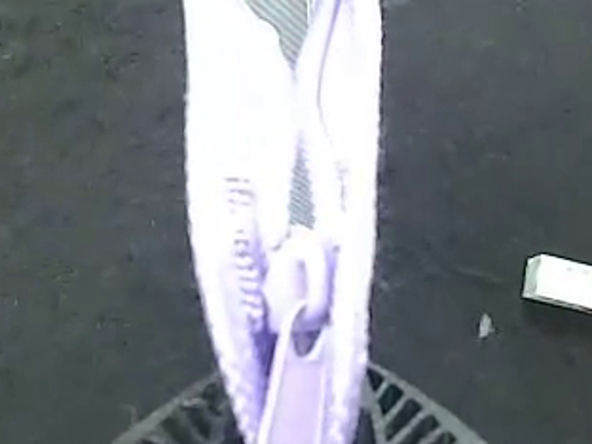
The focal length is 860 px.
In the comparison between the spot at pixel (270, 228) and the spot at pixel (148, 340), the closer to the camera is the spot at pixel (270, 228).
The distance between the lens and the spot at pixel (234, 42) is 126 mm.
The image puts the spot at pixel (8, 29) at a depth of 327 mm.
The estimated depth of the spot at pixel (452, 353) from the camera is 317 mm.
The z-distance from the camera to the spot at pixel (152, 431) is 114 mm.
